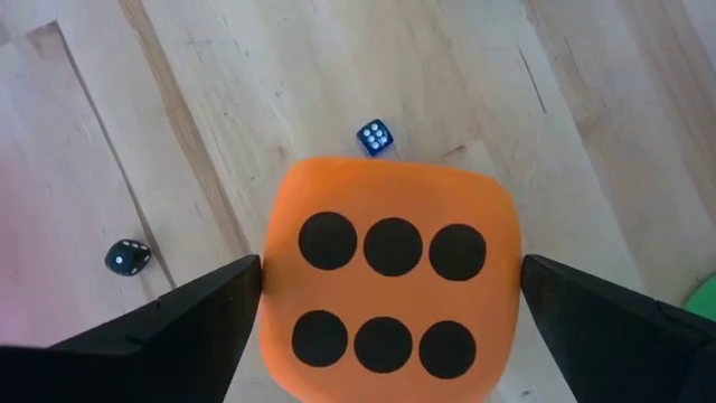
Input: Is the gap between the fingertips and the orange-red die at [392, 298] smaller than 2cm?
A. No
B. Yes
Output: B. Yes
